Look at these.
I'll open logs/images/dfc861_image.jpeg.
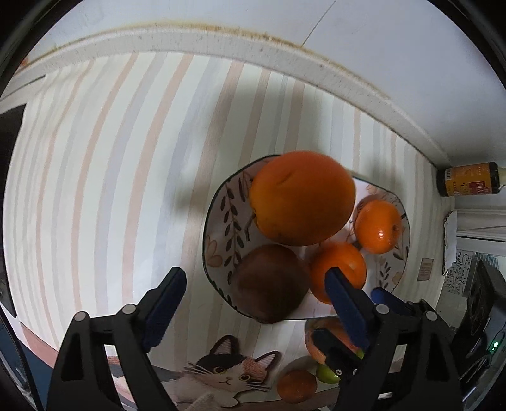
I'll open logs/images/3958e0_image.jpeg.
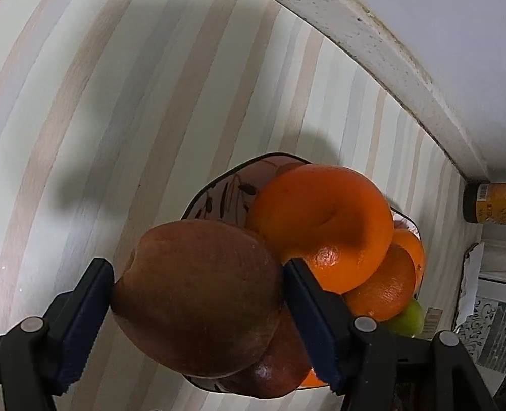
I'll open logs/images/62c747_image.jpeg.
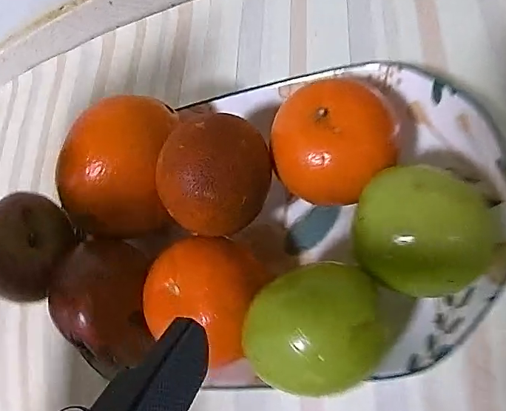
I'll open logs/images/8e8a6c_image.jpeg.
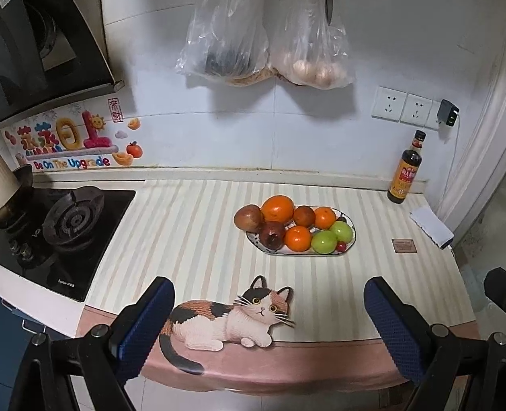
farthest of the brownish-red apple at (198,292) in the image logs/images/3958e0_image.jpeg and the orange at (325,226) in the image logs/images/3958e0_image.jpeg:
The orange
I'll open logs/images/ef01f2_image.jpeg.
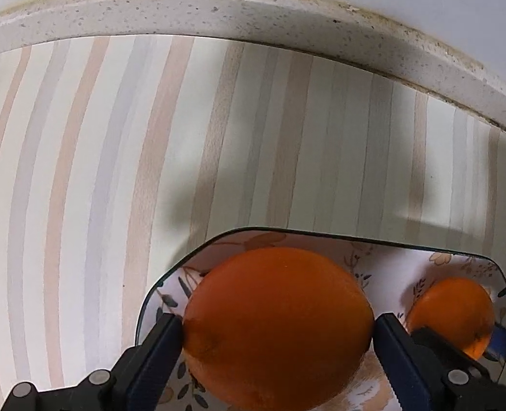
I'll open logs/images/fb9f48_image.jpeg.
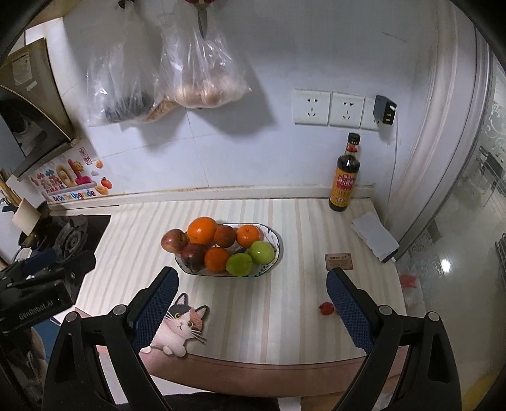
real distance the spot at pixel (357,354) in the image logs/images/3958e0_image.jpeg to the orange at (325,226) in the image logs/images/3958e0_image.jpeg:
0.07 meters
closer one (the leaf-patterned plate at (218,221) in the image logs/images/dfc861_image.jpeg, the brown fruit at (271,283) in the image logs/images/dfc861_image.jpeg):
The brown fruit
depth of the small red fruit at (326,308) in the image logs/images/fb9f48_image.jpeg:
0.37 meters
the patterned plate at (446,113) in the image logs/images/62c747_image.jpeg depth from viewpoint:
0.20 meters
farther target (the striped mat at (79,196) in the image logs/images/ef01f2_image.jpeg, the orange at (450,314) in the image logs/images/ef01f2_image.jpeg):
The striped mat
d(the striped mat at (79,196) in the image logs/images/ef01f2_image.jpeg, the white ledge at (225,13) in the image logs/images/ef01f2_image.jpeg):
0.14 meters
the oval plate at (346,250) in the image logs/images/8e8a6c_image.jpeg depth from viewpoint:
0.58 meters
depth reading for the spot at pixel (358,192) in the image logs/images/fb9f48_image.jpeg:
0.57 meters
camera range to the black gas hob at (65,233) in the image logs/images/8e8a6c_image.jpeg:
0.59 meters
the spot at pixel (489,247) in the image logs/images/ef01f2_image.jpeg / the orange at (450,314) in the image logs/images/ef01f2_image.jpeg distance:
0.11 meters
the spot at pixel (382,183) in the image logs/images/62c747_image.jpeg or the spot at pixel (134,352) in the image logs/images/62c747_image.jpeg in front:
The spot at pixel (382,183) in the image logs/images/62c747_image.jpeg
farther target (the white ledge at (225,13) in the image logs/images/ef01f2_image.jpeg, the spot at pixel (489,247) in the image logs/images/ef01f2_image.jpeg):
The spot at pixel (489,247) in the image logs/images/ef01f2_image.jpeg
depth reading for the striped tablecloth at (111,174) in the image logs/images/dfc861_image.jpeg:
0.16 meters
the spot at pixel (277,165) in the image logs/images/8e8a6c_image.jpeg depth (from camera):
0.73 meters
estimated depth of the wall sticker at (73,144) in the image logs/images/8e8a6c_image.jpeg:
0.71 meters
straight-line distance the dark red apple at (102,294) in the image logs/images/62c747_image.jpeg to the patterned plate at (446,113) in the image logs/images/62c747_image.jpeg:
0.19 meters
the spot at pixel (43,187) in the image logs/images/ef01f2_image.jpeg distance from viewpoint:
0.17 meters
